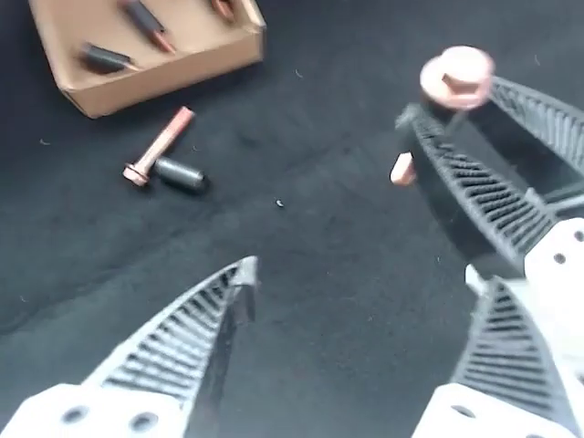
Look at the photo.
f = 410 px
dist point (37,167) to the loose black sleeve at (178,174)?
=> roughly 11.3 cm
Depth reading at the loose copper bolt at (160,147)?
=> roughly 33.0 cm
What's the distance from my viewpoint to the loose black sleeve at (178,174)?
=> roughly 32.6 cm
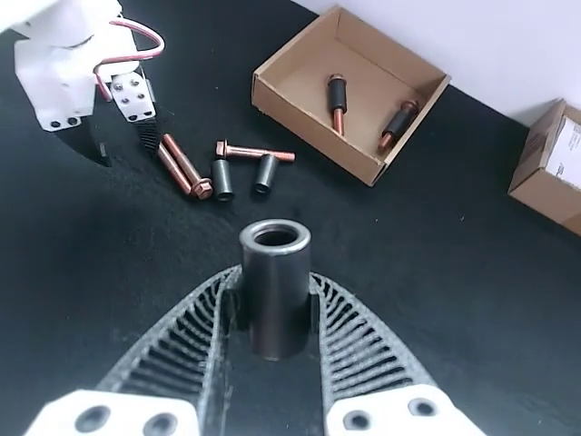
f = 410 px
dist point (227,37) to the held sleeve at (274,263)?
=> roughly 46.4 cm
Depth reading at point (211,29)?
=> roughly 51.1 cm
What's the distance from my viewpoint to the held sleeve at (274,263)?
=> roughly 11.2 cm
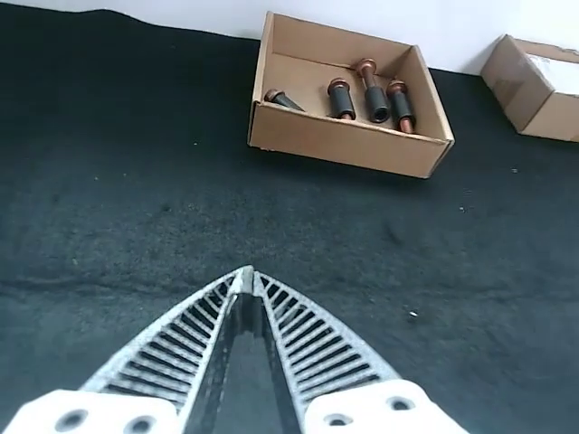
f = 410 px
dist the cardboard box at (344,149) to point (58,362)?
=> roughly 23.2 cm
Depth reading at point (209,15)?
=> roughly 43.4 cm
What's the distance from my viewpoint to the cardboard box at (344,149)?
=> roughly 32.0 cm
